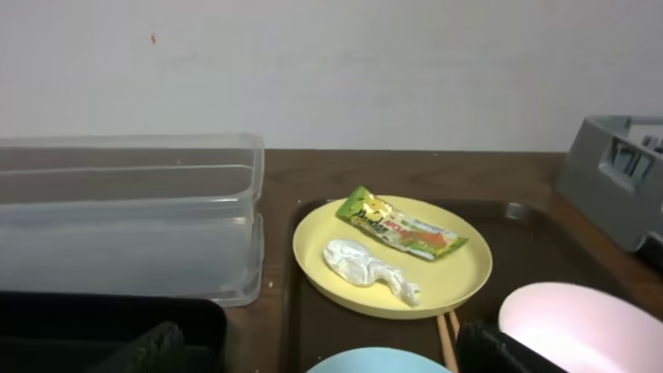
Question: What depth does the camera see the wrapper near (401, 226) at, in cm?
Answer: 40.2

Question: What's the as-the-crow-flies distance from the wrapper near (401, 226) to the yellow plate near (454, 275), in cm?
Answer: 7.7

